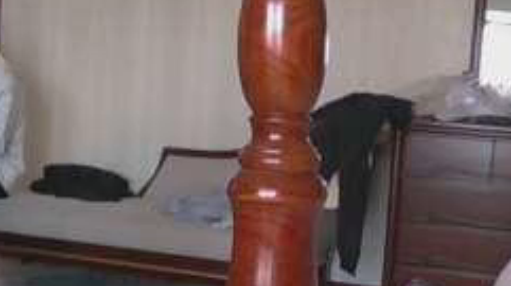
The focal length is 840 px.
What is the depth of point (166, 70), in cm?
405.6
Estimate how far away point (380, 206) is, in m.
3.554
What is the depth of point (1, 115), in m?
3.579
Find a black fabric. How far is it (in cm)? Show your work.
Position in the image: (64, 179)
Edges: (44, 177), (130, 188)
Size in the image = sqrt((130 - 44)^2 + (188 - 177)^2) = 87 px
Actual size ≈ 40.1 cm
Distance from the camera = focal length * actual size / size in the image = 840 * 40.1 / 87 = 387.2 cm
